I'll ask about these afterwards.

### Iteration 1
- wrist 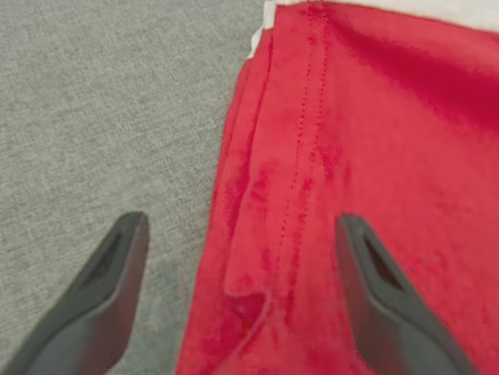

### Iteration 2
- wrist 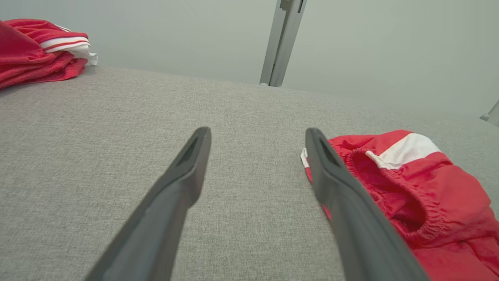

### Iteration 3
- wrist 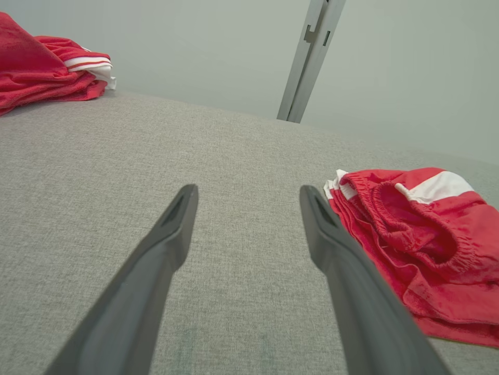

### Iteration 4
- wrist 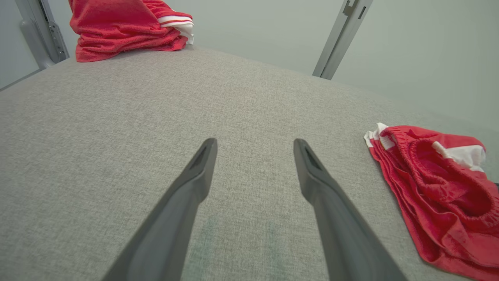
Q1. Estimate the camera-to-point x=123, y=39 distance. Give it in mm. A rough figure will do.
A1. about 286 millimetres

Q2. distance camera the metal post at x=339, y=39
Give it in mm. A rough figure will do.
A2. about 617 millimetres

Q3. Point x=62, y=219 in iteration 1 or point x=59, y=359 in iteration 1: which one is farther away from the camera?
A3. point x=62, y=219 in iteration 1

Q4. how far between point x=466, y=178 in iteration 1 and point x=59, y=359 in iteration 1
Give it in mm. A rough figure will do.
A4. about 115 millimetres

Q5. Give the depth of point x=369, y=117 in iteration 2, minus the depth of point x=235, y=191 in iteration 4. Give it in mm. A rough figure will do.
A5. 231 millimetres

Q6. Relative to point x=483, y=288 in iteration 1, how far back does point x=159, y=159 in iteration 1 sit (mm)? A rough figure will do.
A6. about 24 millimetres

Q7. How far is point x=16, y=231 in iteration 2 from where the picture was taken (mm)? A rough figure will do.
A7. about 165 millimetres

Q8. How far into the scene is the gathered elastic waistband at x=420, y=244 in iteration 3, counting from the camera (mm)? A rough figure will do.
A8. about 207 millimetres

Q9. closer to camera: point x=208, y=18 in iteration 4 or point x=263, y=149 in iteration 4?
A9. point x=263, y=149 in iteration 4

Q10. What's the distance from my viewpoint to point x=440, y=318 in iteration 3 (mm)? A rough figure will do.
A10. about 188 millimetres

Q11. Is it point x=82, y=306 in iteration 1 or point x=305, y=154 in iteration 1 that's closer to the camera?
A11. point x=82, y=306 in iteration 1

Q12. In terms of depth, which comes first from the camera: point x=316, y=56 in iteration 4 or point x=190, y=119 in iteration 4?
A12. point x=190, y=119 in iteration 4

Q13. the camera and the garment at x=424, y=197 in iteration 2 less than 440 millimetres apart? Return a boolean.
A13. true

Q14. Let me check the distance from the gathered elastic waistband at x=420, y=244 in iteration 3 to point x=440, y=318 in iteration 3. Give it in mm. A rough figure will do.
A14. about 55 millimetres

